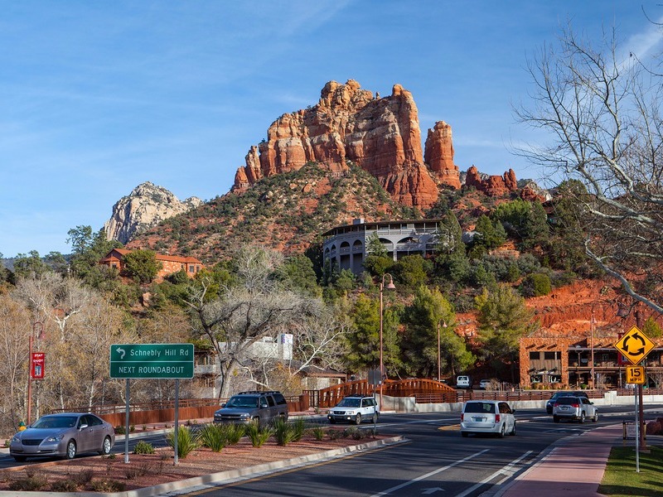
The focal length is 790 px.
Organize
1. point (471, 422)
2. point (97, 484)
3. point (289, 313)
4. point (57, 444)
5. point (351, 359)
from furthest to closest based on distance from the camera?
point (351, 359) → point (289, 313) → point (471, 422) → point (57, 444) → point (97, 484)

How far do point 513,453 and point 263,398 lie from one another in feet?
36.2

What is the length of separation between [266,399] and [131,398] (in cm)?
2248

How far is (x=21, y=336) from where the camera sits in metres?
48.2

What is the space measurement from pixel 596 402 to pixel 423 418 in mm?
25399

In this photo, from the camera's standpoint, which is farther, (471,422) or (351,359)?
(351,359)

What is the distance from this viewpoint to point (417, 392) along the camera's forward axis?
60.3 meters

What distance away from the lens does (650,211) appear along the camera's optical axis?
56.2 ft

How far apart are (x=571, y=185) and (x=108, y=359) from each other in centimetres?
3659

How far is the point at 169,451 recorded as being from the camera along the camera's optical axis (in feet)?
70.9

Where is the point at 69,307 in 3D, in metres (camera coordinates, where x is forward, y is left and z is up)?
(58.19, 19.32, -4.36)

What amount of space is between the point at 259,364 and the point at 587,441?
26559 mm

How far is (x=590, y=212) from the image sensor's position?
653 inches

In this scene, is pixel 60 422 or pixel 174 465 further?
pixel 60 422

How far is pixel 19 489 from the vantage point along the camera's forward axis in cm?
1428

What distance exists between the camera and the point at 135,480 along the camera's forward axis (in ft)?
51.9

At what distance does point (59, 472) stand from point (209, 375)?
4463 cm

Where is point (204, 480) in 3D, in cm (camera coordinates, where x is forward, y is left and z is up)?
(1653, 266, -485)

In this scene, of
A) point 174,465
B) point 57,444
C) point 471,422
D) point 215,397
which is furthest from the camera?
point 215,397

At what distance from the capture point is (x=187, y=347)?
19500 millimetres

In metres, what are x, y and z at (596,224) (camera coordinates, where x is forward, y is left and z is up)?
(20.75, -6.96, 0.64)

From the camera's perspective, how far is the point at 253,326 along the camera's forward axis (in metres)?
46.4

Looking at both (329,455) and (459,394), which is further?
(459,394)
